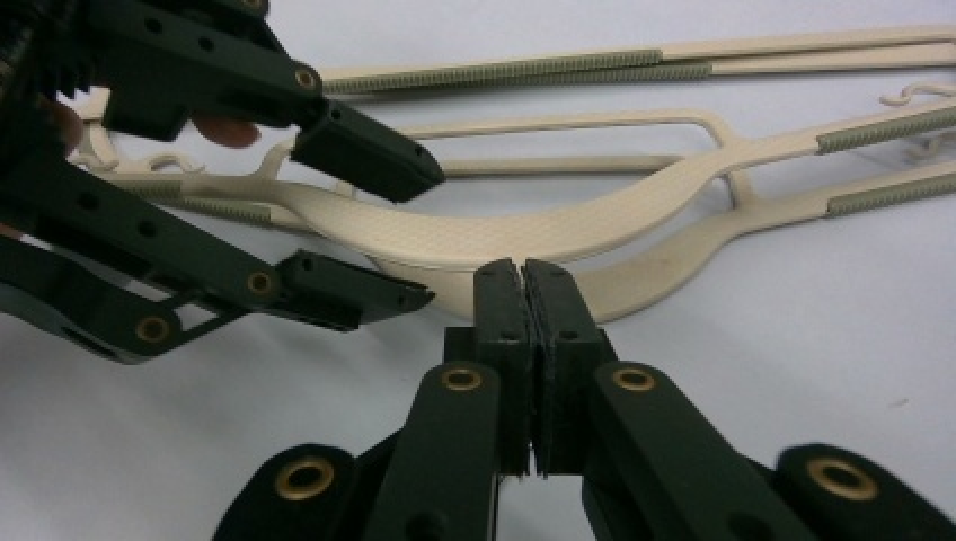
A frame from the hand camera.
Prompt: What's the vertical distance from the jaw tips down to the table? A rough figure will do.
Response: ~47 mm.

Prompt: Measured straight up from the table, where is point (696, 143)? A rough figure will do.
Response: ~0 mm.

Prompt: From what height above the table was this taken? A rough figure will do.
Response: ~148 mm.

